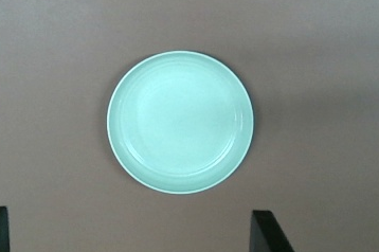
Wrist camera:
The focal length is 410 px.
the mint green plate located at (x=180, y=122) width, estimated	8.0 in
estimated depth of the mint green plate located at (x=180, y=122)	23.1 in
